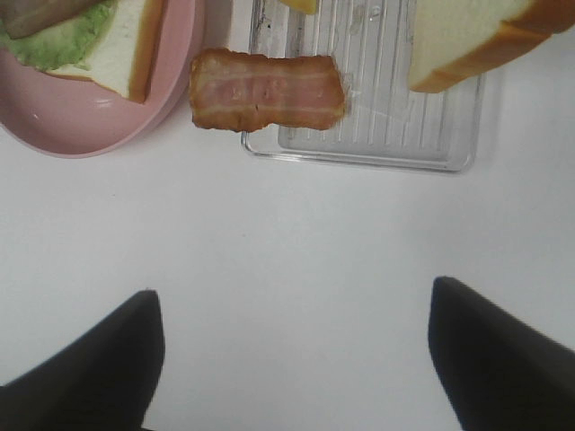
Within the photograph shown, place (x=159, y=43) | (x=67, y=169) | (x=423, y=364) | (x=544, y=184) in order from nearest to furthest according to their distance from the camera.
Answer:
(x=544, y=184) < (x=423, y=364) < (x=159, y=43) < (x=67, y=169)

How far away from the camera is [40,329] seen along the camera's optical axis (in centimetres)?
38.6

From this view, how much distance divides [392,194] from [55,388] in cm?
25.1

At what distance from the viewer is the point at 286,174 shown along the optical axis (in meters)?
0.319

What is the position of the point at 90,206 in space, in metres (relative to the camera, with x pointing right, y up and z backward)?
(-0.160, -0.006, -0.366)

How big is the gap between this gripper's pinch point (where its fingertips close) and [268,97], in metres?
0.177

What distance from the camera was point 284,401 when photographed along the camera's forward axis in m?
0.326

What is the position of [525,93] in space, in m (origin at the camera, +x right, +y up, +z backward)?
(0.144, 0.064, -0.275)

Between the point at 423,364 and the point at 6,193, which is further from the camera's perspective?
the point at 6,193

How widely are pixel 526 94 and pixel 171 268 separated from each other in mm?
272

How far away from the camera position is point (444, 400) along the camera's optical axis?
294mm

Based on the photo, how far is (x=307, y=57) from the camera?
0.306 metres

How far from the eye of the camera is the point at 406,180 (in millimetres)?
296

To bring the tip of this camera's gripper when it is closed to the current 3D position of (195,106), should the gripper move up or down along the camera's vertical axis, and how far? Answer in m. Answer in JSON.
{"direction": "up", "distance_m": 0.079}

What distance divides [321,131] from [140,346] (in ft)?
0.751

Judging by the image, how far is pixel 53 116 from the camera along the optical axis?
365 mm

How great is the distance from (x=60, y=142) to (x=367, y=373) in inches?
11.26

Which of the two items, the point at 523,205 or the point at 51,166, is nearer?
the point at 523,205

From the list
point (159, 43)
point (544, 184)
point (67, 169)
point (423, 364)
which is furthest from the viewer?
point (67, 169)

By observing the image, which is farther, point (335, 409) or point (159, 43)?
point (159, 43)

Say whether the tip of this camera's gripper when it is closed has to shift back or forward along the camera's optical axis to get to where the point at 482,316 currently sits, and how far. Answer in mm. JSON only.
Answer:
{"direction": "back", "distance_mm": 25}

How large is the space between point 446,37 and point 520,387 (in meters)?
0.197

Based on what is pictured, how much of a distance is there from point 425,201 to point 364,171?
0.044 meters

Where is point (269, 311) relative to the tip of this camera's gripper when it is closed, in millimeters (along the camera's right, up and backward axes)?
(-13, -50, -206)

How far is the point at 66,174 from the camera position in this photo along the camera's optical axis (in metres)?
0.371

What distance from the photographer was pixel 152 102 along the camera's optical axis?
1.118ft

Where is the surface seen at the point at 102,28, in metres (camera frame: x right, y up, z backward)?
(-0.132, 0.122, -0.324)
